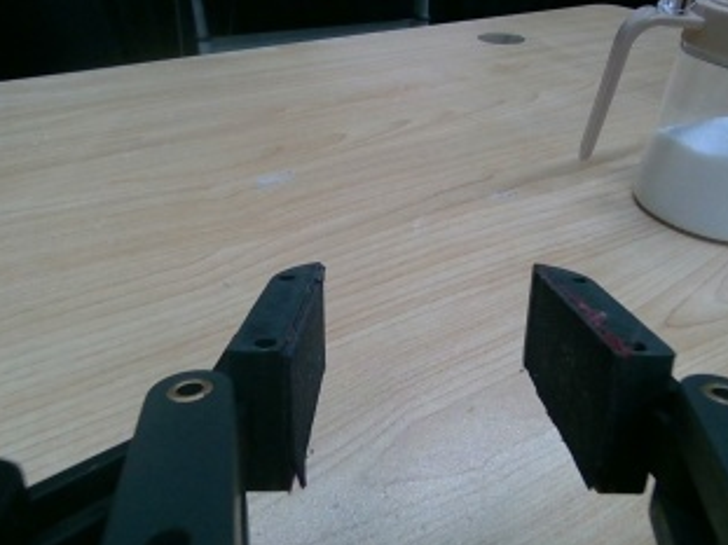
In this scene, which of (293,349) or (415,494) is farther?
(415,494)

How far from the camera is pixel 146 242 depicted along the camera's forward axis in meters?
0.238

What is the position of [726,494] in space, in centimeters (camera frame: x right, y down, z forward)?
(3.8, 2.3, 5.1)

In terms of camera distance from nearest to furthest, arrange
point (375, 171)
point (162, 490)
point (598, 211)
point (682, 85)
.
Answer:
point (162, 490) < point (682, 85) < point (598, 211) < point (375, 171)

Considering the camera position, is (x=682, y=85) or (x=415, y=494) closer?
(x=415, y=494)

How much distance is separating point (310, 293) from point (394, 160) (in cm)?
22.5

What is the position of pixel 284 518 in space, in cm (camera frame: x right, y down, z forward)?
(-2.1, 6.5, 13.4)

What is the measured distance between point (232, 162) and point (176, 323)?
0.452 feet

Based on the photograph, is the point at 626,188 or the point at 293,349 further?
the point at 626,188

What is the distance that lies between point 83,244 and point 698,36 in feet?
0.924

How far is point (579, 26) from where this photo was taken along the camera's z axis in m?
0.570

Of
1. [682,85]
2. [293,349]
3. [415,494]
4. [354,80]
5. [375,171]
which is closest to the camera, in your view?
[293,349]

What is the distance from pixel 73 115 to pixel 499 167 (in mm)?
298

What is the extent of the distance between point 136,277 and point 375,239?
0.105m

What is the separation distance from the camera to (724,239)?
0.226 metres

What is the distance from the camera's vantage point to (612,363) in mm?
70

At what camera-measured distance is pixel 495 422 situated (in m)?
0.156

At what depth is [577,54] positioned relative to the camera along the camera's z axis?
18.84 inches

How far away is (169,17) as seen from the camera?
1.537m

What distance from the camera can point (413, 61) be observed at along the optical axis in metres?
0.463

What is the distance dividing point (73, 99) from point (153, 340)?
0.294 meters

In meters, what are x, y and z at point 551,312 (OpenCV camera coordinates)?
(0.034, 0.007, 0.091)

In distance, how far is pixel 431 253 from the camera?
22.7 centimetres
